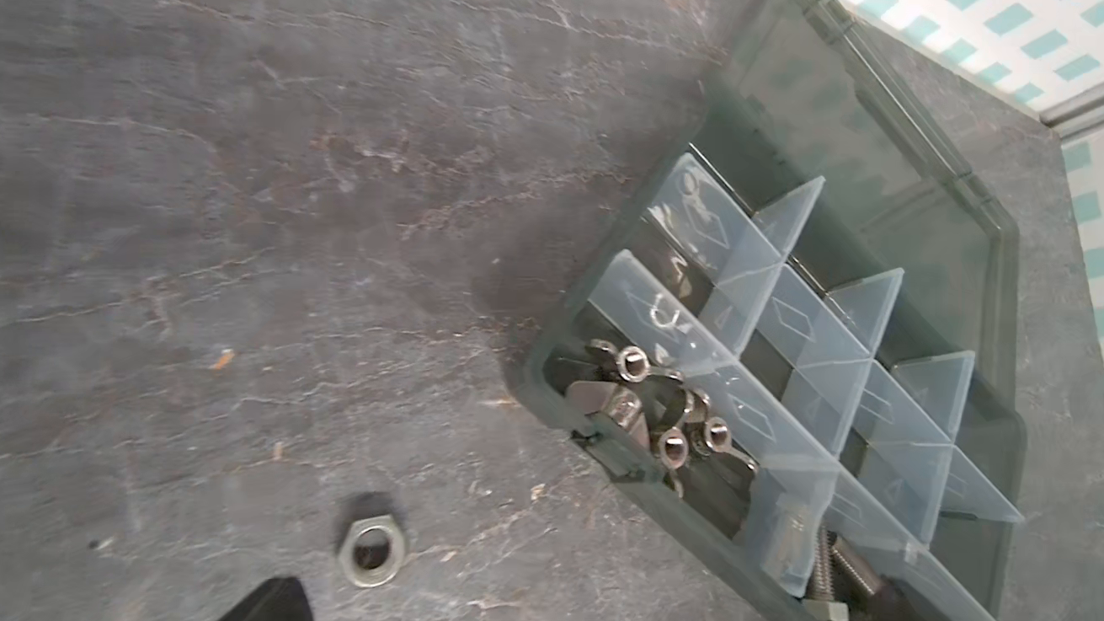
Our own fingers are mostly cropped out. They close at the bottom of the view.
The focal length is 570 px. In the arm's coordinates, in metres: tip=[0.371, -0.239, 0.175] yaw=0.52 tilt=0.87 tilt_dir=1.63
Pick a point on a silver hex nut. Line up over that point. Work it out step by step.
Silver hex nut: at (370, 543)
Spot straight below the gripper: (397, 535)
Offset right in the picture ~ -0.008 m
Offset up in the picture ~ -0.002 m
Picture right, in the arm's axes = (cos(yaw), sin(yaw)) = (cos(0.52), sin(0.52)) = (0.868, 0.497)
Picture up, in the arm's axes = (-sin(yaw), cos(yaw)) = (-0.497, 0.868)
Move = offset right * picture right + offset up * picture up = -0.008 * (0.868, 0.497) + (-0.002) * (-0.497, 0.868) = (-0.006, -0.006) m
Goal = tip + move = (0.371, -0.239) + (-0.006, -0.006) = (0.365, -0.245) m
Length of the move = sqrt((-0.006)**2 + (-0.006)**2) = 0.008 m
Lined up before moving (within 0.02 m)? 0.008 < 0.02, so yes
